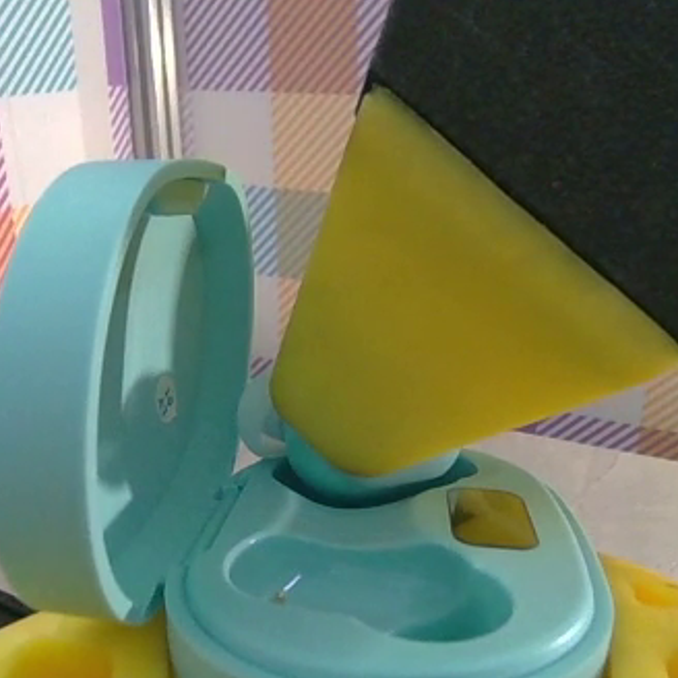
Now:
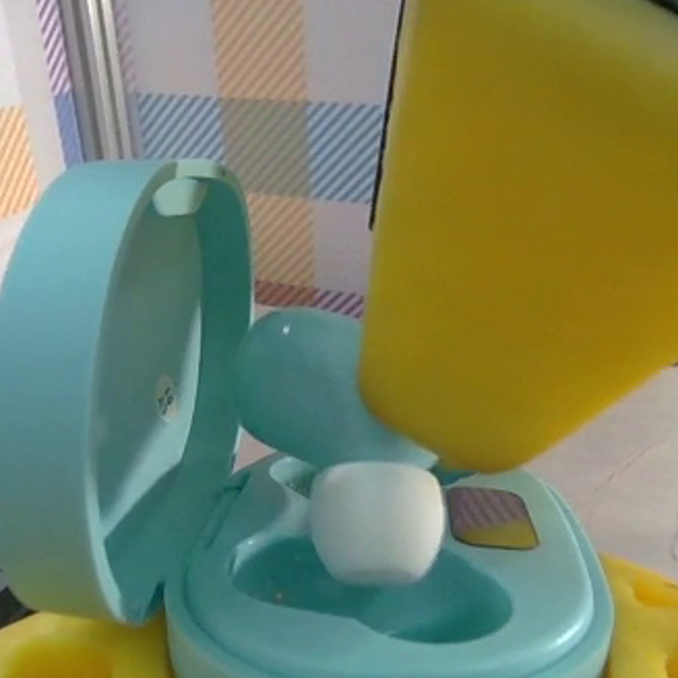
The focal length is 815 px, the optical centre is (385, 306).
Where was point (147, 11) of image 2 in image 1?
[210, 105]
